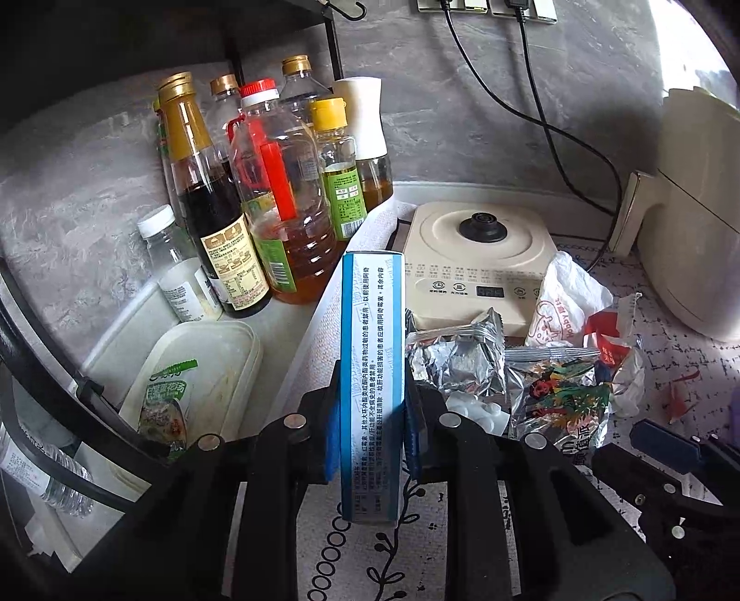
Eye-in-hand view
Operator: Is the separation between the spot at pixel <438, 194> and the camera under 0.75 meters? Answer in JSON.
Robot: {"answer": true}
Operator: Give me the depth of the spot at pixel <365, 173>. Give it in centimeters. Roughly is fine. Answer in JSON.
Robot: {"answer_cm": 31}
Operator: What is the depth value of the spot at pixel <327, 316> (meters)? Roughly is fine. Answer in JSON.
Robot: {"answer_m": 0.23}
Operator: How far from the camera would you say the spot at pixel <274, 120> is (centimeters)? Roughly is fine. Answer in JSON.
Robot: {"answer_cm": 19}
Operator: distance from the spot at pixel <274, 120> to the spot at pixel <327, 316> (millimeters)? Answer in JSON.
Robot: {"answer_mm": 170}
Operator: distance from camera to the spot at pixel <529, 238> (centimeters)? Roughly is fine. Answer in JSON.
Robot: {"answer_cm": 28}
